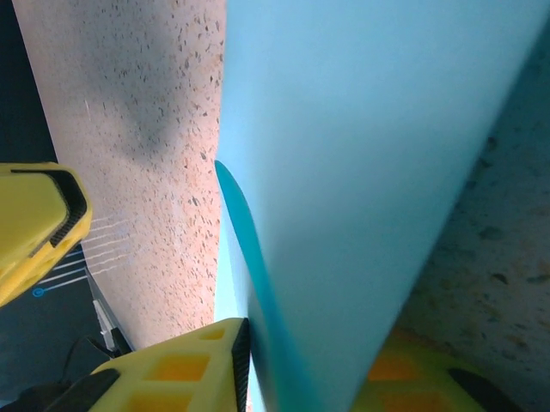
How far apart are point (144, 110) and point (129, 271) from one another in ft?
0.654

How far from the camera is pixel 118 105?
21.0 centimetres

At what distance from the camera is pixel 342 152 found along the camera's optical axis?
74mm

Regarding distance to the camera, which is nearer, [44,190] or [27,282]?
[44,190]

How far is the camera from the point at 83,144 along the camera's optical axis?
1.106 feet

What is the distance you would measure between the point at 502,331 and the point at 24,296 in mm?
762

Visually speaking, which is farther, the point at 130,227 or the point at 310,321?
the point at 130,227

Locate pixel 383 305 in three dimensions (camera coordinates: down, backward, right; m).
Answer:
(0.021, -0.071, 0.023)

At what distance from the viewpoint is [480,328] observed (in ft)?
0.210

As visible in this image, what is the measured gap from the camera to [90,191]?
381mm

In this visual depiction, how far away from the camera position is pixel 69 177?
0.113m

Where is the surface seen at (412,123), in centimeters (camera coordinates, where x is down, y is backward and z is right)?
(-1.6, -6.1, 2.5)

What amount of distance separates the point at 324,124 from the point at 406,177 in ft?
0.078

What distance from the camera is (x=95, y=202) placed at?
0.372m

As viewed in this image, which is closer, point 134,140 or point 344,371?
point 344,371

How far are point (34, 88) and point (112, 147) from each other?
16.05 inches

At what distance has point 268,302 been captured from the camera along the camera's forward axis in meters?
0.098

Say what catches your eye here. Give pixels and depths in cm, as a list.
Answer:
- paper [361,129]: 7.0 cm
